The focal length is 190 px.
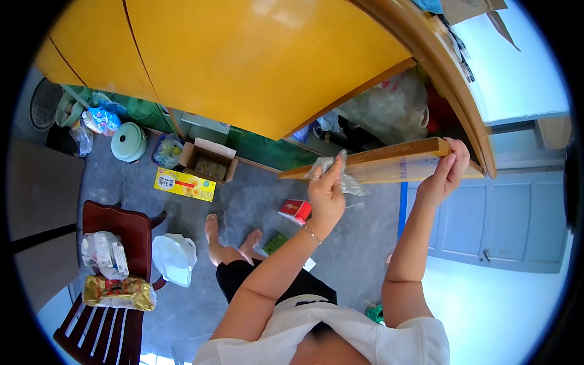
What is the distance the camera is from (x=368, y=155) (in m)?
0.26

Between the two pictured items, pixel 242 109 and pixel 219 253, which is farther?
pixel 242 109

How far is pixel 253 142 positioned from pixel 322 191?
34.34 inches

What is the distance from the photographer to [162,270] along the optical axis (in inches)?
29.11

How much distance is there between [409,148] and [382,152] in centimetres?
4.7

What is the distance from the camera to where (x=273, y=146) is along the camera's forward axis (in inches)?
44.35

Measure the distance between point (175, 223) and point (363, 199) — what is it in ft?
5.02

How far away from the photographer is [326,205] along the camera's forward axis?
303 mm

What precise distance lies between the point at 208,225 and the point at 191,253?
0.759ft

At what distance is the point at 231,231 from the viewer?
1163 mm

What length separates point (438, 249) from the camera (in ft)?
4.30

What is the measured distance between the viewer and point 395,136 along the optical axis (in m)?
0.42

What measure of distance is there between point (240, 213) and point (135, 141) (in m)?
0.83

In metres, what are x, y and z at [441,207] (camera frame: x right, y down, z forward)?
(1.301, 0.185, 1.260)

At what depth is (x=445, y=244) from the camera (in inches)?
49.30

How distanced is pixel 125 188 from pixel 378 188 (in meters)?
2.01

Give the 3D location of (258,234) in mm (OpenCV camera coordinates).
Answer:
(-235, 317, 1202)

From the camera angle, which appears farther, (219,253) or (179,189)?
(179,189)

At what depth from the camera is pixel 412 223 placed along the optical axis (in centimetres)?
26.2

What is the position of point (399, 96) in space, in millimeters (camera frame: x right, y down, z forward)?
(262, -224, 373)
